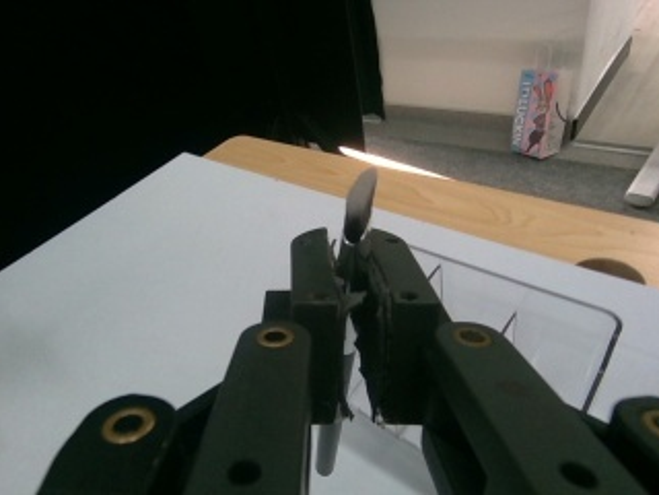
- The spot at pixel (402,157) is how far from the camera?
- roughly 176.0 centimeters
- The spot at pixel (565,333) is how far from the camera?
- roughly 21.7 centimeters
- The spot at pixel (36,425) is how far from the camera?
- roughly 32.9 centimeters
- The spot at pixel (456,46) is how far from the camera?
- roughly 164.2 centimeters
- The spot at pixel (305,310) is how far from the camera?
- roughly 8.0 centimeters
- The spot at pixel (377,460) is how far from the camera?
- roughly 26.8 centimeters
